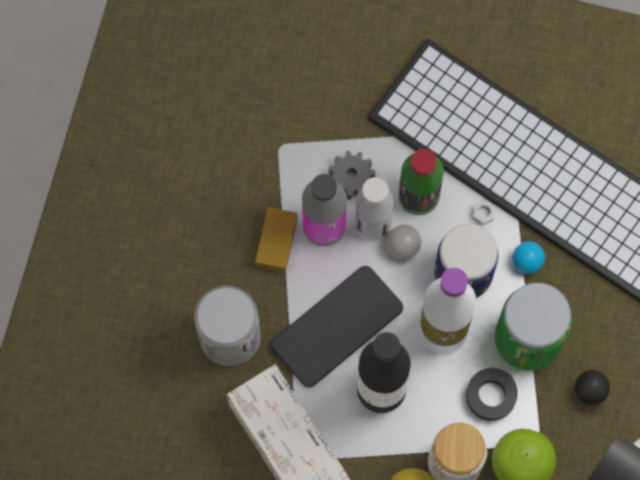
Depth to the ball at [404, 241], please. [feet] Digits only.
8.0
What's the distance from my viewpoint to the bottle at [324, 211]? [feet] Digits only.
7.8
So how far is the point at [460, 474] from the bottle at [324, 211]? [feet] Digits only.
1.1
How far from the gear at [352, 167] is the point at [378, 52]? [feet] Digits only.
0.5
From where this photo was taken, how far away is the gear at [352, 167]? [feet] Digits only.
8.2
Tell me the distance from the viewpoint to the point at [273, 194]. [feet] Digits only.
8.2
